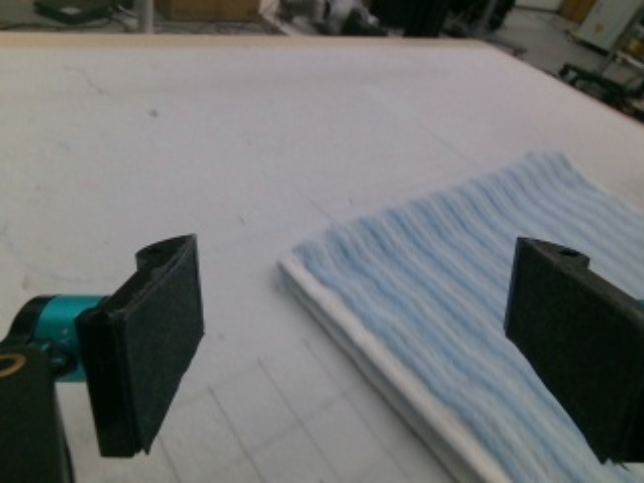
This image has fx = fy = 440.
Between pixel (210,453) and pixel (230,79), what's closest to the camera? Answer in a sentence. Out of pixel (210,453) and pixel (230,79), closest to the camera is pixel (210,453).
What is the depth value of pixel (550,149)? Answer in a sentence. Along the camera's viewing axis, pixel (550,149) is 38.0 cm out.
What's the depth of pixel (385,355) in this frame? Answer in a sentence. Along the camera's viewing axis, pixel (385,355) is 16.9 cm out.
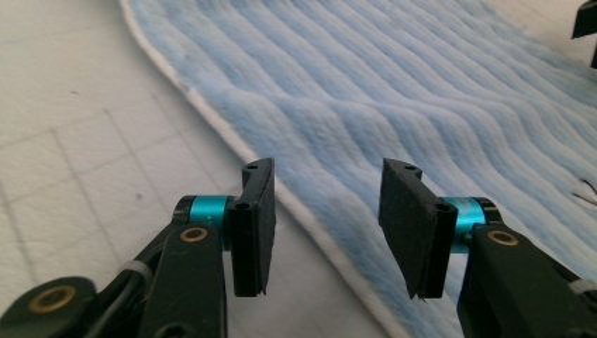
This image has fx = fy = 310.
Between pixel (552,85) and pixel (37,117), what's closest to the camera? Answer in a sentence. Out of pixel (552,85) and pixel (37,117), closest to the camera is pixel (37,117).
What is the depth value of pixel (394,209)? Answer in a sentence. Along the camera's viewing axis, pixel (394,209) is 9.0 cm out.
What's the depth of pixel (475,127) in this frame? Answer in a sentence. Along the camera's viewing axis, pixel (475,127) is 16.6 cm out.
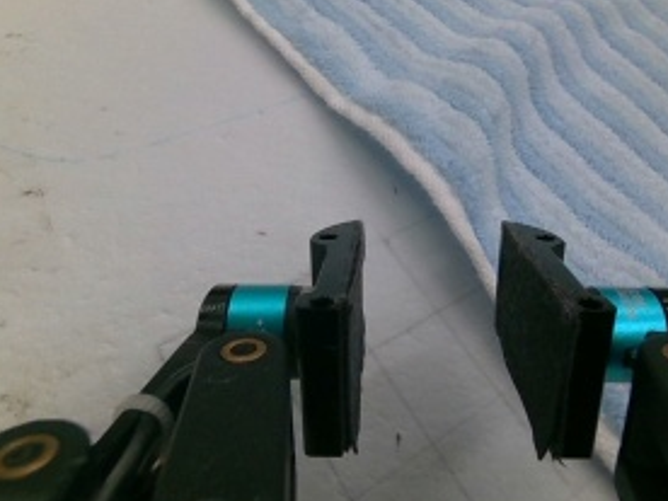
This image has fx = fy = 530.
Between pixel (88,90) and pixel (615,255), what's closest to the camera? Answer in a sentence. Out of pixel (88,90) and pixel (615,255), closest to the camera is pixel (615,255).
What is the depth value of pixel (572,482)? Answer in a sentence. Along the camera's viewing axis, pixel (572,482) is 10.3 cm out.
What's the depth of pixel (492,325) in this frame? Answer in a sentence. Along the camera's viewing axis, pixel (492,325) is 12.3 cm out.
